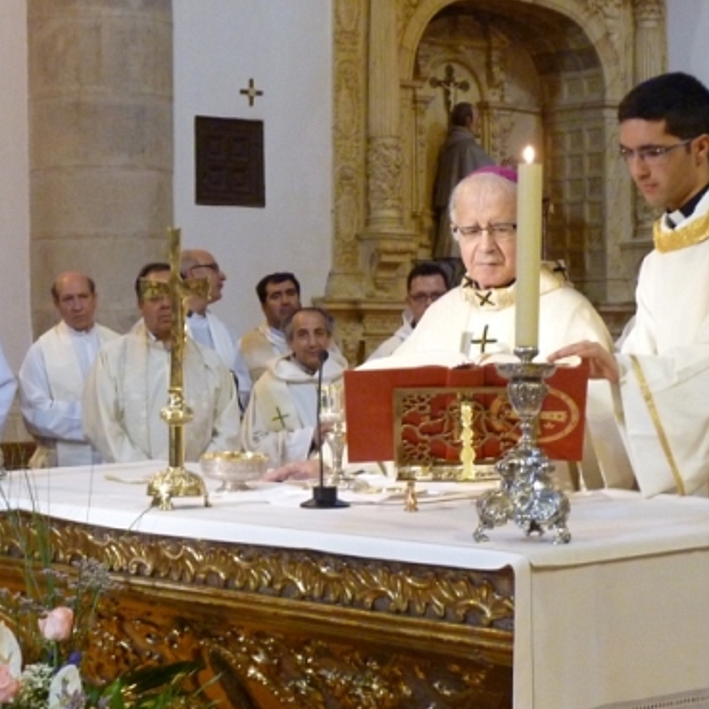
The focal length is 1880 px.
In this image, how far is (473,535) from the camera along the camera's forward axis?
10.5 feet

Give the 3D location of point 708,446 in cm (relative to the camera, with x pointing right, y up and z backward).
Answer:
(72, -19, -378)

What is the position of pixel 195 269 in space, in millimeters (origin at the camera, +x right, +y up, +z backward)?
(-705, 373, -8349)

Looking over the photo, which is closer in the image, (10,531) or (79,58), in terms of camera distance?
(10,531)

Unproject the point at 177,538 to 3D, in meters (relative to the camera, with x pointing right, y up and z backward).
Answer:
(-0.35, -0.36, -3.69)

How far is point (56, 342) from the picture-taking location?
27.8 ft

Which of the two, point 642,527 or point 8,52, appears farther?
point 8,52

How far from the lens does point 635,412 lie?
3.79 meters

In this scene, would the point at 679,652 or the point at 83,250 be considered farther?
the point at 83,250

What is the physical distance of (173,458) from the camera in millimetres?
4049

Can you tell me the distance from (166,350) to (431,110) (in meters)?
6.13

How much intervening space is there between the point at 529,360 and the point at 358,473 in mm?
1322

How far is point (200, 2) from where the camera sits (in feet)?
36.6

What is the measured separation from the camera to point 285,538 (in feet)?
11.2

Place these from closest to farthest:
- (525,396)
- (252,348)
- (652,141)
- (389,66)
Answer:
(525,396) → (652,141) → (252,348) → (389,66)

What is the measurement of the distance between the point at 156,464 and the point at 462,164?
7.87 m

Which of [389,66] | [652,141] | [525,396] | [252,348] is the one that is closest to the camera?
[525,396]

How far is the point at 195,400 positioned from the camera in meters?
6.95

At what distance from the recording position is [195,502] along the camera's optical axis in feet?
12.9

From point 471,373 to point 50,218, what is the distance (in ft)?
21.5

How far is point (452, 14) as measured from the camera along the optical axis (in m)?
13.2

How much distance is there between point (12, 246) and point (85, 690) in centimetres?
741

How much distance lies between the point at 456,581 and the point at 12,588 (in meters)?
1.54
